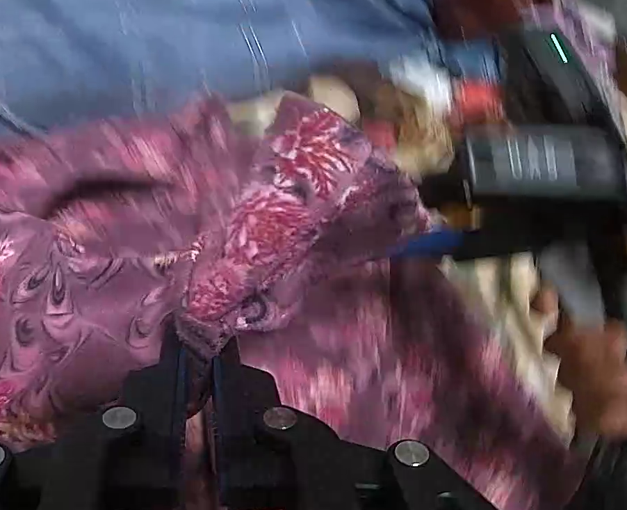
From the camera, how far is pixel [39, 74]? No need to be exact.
12 in.
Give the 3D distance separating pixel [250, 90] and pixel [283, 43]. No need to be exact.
3 in.
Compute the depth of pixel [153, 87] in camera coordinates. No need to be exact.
15 in.
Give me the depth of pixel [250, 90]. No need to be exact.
19 in.
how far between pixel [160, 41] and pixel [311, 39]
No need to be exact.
9 in.
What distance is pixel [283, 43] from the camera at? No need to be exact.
20 in.
